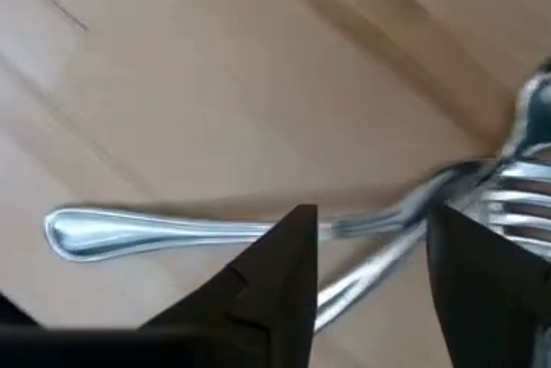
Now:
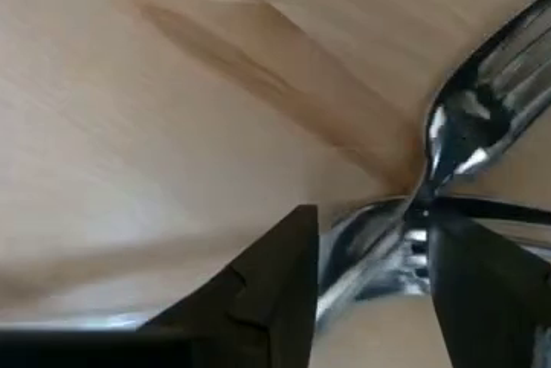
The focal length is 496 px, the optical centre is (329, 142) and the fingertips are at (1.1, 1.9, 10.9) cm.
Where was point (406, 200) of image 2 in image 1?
[490, 163]
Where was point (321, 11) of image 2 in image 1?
out of view
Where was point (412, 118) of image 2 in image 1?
[512, 92]
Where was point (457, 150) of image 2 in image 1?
[545, 125]
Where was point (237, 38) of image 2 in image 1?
[374, 17]
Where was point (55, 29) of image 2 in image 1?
[231, 2]
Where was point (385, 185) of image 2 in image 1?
[479, 147]
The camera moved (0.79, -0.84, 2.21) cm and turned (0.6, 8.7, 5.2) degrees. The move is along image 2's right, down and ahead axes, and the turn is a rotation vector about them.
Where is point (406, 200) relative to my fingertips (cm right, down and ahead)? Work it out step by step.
In image 1: (490, 163)
Lens distortion: small
Corrected for the turn = (490, 163) rotated by (-0.6, -8.7, -5.2) degrees = (412, 157)
Parallax in y = 157 - 200 = -43 px
Pixels from centre = 157 - 142 = 15 px
Depth = (focal length * move down - pixels from centre * move ahead) / parallax = (496 * (-0.84) - 15 * 2.21) / (-43) = (-416.64 - 33.15) / (-43) = -449.79 / (-43) = 10.5 cm
Right of the camera = (x - centre x) * depth / focal length = (406 - 329) * 10.5 / 496 = 1.6 cm
Down from the camera = (y - centre y) * depth / focal length = (200 - 142) * 10.5 / 496 = 1.2 cm
From the fingertips = (right, down, depth) - fingertips = (1.6, 1.2, 10.5) - (1.1, 1.9, 10.9) = (0.5, -0.7, -0.4) cm
If I closed now, would that point be between the fingertips? yes
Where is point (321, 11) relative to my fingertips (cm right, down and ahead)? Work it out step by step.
In image 1: out of view, so can't triangulate
Depth ~ 9.5 cm
Right of the camera = (x - centre x) * depth / focal length = (321 - 329) * 9.5 / 496 = -0.2 cm
Down from the camera = (y - centre y) * depth / focal length = (11 - 142) * 9.5 / 496 = -2.5 cm
From the fingertips = (right, down, depth) - fingertips = (-0.2, -2.5, 9.5) - (1.1, 1.9, 10.9) = (-1.3, -4.4, -1.4) cm
If I closed now, would that point be between the fingertips? no
